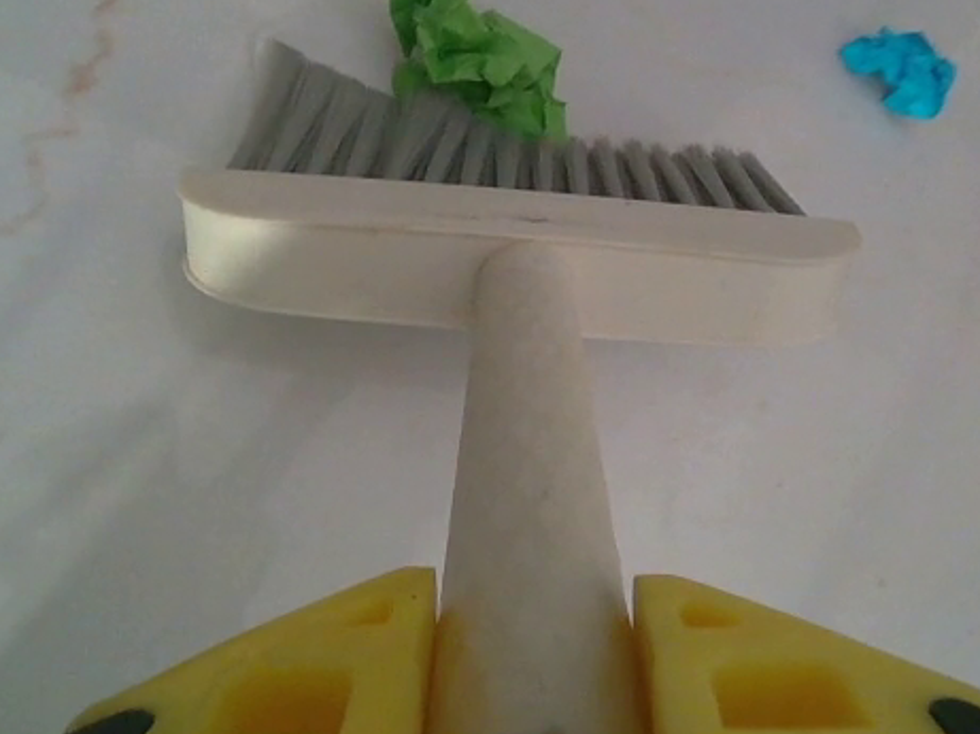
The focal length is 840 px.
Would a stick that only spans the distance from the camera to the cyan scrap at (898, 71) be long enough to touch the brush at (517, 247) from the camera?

yes

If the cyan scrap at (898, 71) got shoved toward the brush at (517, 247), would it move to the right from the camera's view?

no

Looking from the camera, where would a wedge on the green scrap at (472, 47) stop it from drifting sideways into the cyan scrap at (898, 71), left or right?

right

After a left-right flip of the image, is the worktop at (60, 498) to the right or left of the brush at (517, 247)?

right

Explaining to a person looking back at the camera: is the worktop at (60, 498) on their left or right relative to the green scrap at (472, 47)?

right

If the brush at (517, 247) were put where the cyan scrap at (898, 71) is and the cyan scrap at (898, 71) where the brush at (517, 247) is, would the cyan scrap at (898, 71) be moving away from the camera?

no

